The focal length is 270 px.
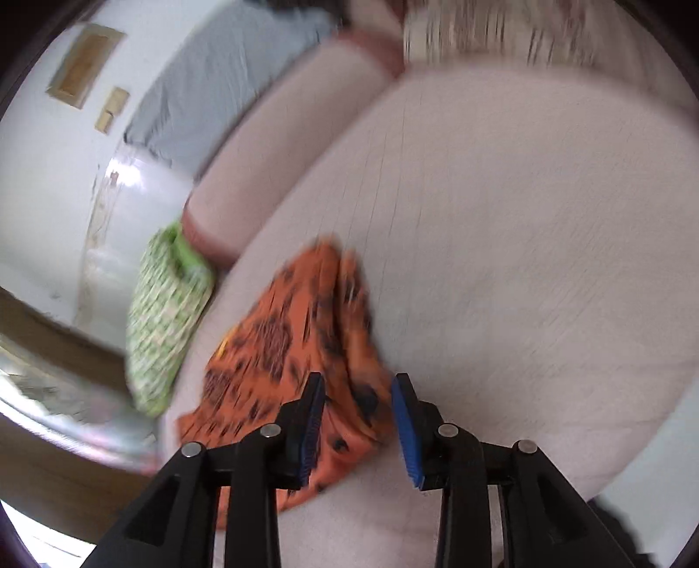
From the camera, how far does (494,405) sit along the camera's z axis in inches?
6.07

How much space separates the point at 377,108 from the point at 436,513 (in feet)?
2.322

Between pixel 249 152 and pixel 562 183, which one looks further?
pixel 249 152

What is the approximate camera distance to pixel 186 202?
713mm

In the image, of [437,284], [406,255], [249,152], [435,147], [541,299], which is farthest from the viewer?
[249,152]

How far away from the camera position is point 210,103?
20.44 inches

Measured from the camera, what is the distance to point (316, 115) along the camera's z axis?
1.728ft

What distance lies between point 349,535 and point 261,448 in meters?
0.191

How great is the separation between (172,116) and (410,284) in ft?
2.754

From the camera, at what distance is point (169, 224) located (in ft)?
2.714

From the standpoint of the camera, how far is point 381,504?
17.0 cm

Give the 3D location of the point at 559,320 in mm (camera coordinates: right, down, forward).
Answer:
(144, 10, 146)

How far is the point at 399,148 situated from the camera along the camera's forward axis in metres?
0.361

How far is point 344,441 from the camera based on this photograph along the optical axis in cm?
15.4

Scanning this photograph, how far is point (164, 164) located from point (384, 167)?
705mm

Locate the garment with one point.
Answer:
(284,350)

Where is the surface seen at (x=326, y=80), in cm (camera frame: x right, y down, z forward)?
(-6.5, -55.5, 48.7)
